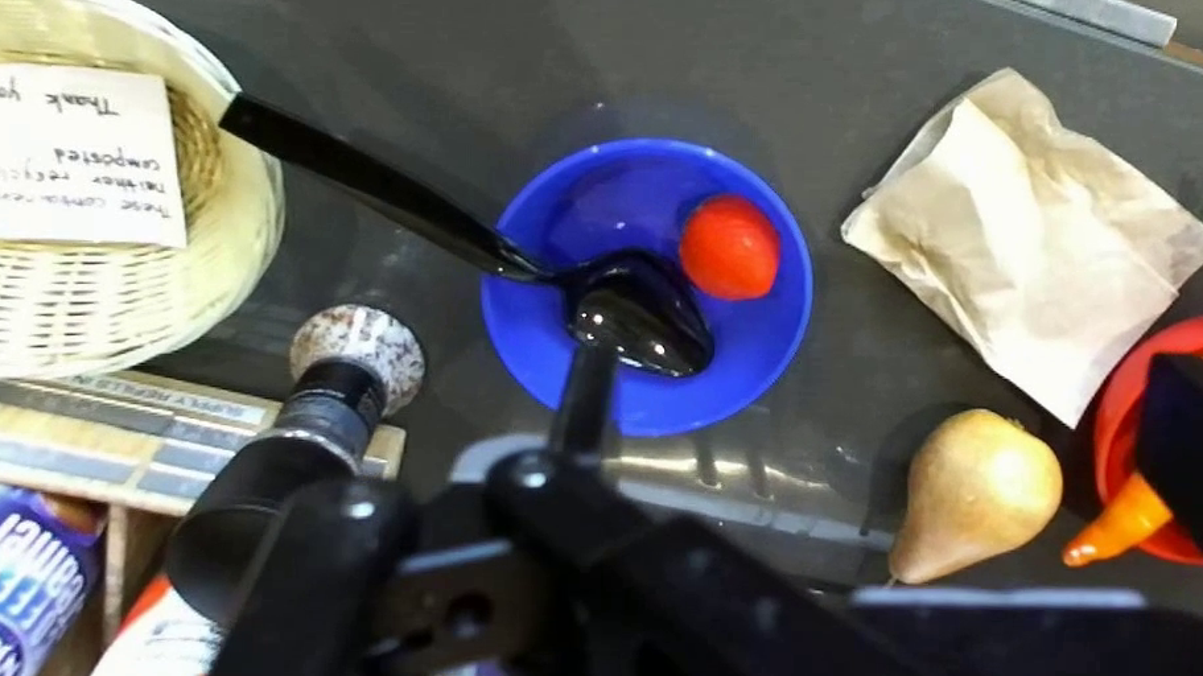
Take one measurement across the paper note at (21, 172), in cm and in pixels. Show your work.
Physical size ≈ 7.6 cm
Edge pixels: (18, 241), (28, 64)
Apparent size = √((28 - 18)² + (241 - 64)²) = 177 px
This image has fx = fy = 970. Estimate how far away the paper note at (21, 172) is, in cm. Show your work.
Depth = focal length · physical size / apparent size = 970 · 7.6 / 177 = 41.6 cm
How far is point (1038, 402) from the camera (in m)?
0.471
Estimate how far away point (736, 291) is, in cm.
41.8
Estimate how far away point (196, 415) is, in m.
0.449
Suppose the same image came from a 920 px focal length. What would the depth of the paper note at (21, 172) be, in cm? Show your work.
Depth = focal length · physical size / apparent size = 920 · 7.6 / 177 = 39.5 cm
